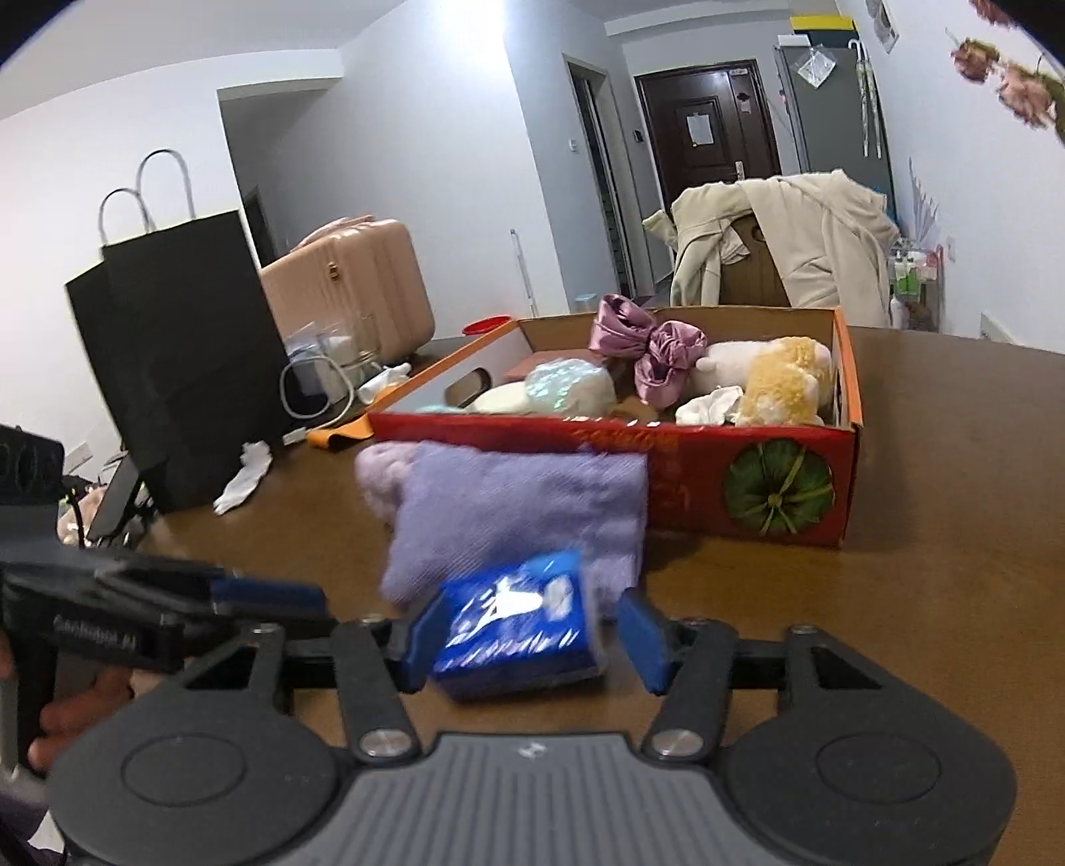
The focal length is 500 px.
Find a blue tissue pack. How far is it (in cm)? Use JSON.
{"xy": [512, 619], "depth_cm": 20.4}
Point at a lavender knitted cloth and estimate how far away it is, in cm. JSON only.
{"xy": [525, 513], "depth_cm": 24.6}
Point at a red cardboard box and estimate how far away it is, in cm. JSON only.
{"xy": [786, 466], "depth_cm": 21.4}
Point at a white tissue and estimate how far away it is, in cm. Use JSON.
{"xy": [243, 477], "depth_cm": 49.1}
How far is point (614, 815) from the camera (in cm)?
4.2
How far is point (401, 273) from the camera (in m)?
0.70
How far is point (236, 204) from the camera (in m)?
2.22
